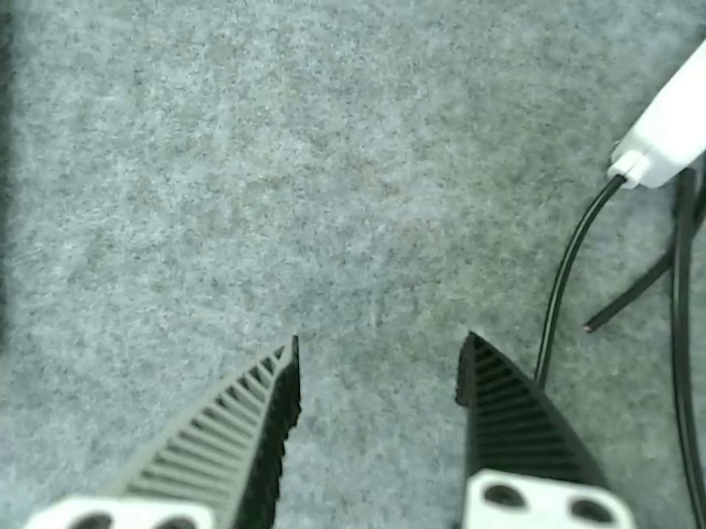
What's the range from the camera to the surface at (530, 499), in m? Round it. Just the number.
0.07
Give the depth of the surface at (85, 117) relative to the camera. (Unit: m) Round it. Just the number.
0.16
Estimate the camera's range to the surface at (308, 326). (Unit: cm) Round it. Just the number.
15
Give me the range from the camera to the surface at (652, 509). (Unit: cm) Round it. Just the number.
15
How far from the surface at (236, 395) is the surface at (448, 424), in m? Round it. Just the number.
0.07
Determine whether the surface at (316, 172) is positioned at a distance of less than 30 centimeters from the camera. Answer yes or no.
yes
